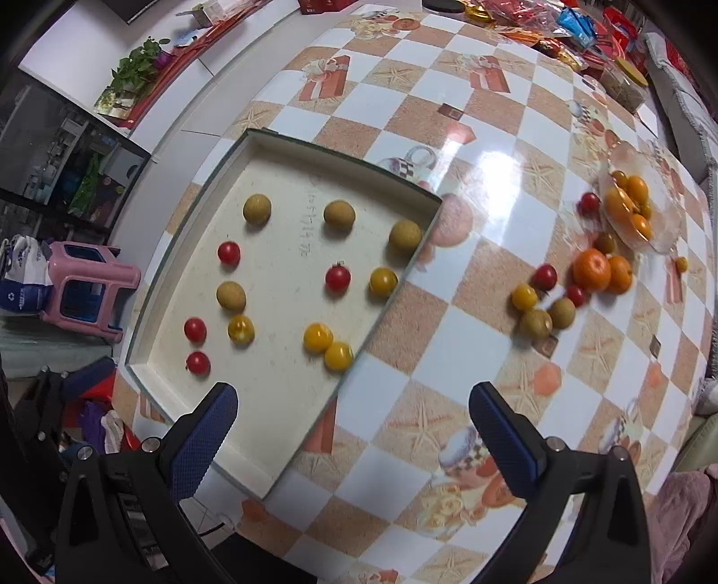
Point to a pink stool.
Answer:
[90,287]

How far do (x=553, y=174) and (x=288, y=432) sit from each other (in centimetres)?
35.9

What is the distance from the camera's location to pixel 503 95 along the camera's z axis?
217 mm

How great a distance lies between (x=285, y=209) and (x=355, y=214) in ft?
0.229

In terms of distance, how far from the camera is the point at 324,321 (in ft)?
0.737

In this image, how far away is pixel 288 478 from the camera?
22.1 cm

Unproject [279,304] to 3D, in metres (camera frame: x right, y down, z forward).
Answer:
(-0.063, -0.002, 0.232)

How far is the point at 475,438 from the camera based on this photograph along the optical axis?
19.7 cm

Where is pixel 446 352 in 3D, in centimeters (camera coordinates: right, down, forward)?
(7.4, 3.6, 20.9)

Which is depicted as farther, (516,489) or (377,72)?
(377,72)

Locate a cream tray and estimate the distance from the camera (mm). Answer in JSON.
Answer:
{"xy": [269, 431], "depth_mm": 226}

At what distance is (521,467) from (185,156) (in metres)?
1.494

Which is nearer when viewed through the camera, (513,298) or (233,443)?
(513,298)

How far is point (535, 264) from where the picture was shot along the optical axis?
0.201 m

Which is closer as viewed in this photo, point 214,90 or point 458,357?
point 458,357

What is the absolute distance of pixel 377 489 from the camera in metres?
0.207

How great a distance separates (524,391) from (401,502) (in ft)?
0.480

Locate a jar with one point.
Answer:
(626, 85)

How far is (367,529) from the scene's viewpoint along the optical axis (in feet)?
0.664

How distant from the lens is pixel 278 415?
0.225 metres
